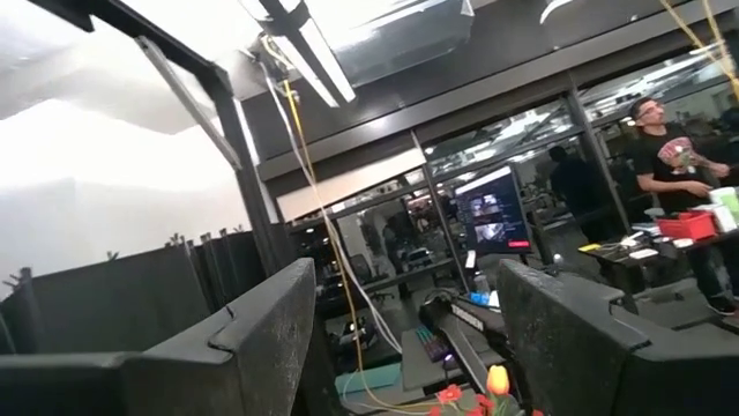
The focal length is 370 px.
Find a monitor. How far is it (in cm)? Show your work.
Pixel: (489, 201)
Endpoints: (482, 177), (501, 253)
Size in pixels = sqrt((501 - 482)**2 + (253 - 177)**2) = 78 px
True size ~ 30.1 cm
Distance from the camera = focal length * true size / size in pixels = 370 * 30.1 / 78 = 142.8 cm
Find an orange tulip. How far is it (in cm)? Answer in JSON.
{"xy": [499, 385], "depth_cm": 76.7}
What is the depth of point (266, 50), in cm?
305.7
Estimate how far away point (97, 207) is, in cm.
260.3
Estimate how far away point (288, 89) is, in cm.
349.7
